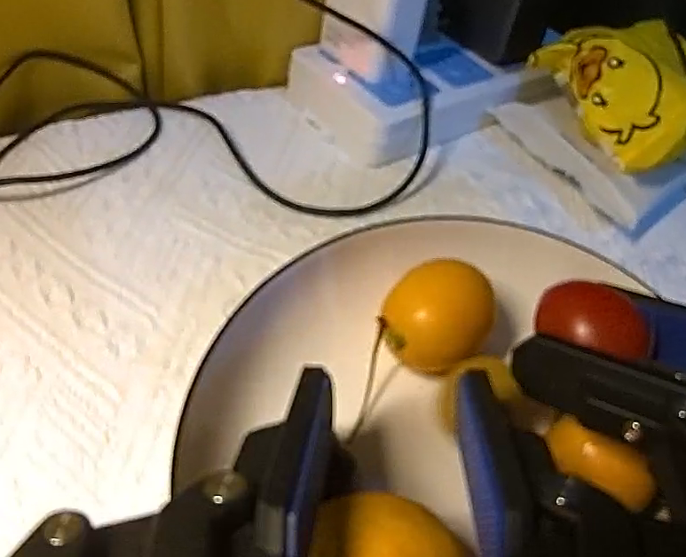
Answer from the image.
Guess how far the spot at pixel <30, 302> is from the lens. 166 mm
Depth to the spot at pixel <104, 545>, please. 71 mm
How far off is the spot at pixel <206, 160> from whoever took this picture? 226 mm
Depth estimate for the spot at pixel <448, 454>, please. 151 mm
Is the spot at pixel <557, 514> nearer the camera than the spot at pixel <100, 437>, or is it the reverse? the spot at pixel <557, 514>
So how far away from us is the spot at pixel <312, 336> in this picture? 157 mm
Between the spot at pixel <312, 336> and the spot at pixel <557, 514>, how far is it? 96 mm
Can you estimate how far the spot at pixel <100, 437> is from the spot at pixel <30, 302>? 58 mm
